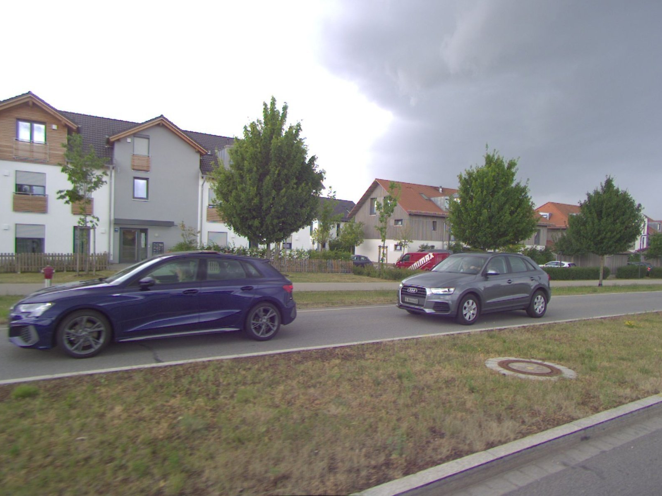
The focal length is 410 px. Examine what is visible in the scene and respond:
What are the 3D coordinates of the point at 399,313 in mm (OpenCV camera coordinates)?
(1612, 1503, 9735)

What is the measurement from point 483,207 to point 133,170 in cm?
2077

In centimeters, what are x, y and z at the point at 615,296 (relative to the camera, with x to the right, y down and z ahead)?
(1048, 172, 1545)

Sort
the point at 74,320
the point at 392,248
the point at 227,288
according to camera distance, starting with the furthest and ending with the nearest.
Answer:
the point at 392,248
the point at 227,288
the point at 74,320

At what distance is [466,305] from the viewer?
29.4ft

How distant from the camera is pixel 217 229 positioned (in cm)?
2846

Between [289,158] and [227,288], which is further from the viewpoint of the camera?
[289,158]

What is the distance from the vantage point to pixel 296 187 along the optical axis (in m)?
13.6

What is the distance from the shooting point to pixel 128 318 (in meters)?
5.64

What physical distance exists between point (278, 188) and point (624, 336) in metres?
10.2

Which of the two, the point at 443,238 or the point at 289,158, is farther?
the point at 443,238

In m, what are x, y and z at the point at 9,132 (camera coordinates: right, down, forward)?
(-17.95, -6.22, 22.11)

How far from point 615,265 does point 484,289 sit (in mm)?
40094

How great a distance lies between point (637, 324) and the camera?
8.51 meters

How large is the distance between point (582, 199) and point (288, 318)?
27.8 m

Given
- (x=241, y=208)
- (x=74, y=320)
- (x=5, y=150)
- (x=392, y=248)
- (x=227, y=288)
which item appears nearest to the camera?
(x=74, y=320)

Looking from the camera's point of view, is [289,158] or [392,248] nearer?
[289,158]

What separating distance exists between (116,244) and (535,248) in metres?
53.9

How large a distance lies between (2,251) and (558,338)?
2298 centimetres

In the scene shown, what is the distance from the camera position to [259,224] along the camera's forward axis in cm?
1443

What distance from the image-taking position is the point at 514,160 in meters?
21.0

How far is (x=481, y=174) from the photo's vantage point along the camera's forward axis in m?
20.5

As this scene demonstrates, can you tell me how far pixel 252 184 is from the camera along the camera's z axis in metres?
13.6
